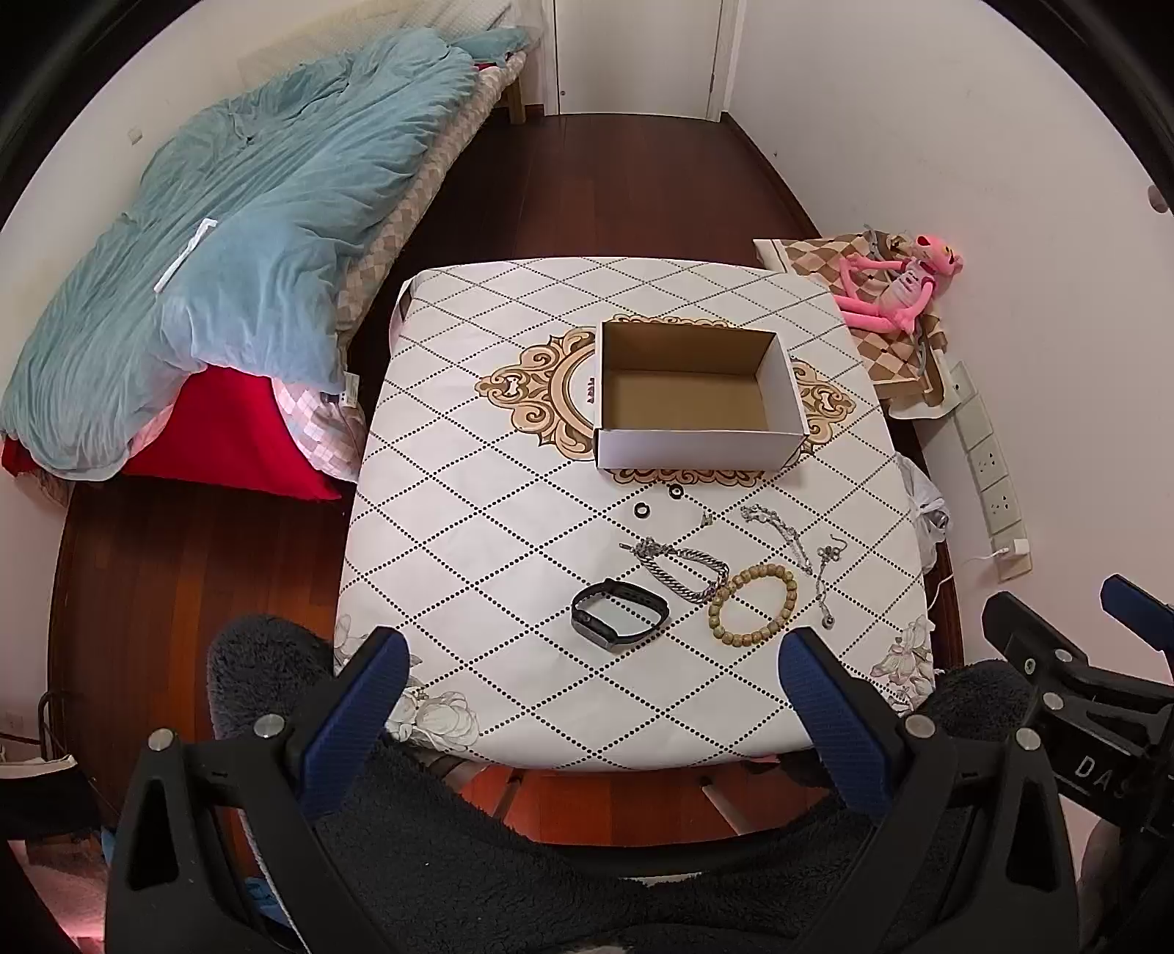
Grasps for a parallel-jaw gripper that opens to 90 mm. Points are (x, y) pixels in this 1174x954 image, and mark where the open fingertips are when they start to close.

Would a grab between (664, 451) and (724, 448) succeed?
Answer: No

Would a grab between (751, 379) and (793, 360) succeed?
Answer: Yes

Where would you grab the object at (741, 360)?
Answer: [[679, 425], [712, 475]]

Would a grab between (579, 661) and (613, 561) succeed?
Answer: Yes

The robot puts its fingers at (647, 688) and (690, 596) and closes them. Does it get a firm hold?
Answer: No

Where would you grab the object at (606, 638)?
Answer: [[597, 660], [637, 575]]

